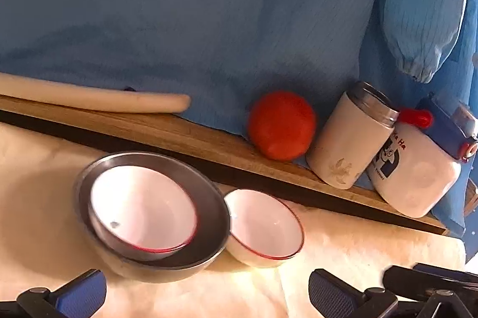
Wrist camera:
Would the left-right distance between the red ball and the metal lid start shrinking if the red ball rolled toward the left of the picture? No
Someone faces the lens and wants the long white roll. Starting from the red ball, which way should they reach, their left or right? Right
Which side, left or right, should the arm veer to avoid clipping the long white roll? Right
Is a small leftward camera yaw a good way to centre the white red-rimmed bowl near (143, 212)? Yes
